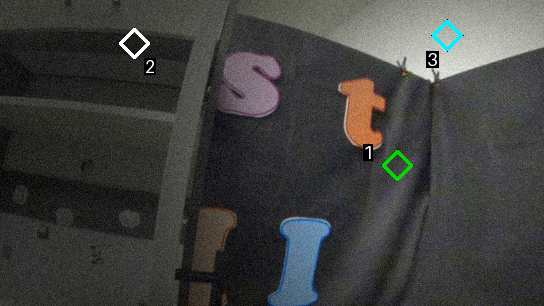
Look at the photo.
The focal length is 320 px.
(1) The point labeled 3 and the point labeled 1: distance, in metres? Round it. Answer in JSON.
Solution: {"value_m": 0.83}
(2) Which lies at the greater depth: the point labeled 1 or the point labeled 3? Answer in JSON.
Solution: {"value": "point labeled 3"}
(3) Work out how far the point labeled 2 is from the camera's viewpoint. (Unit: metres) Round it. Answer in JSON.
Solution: {"value_m": 0.48}
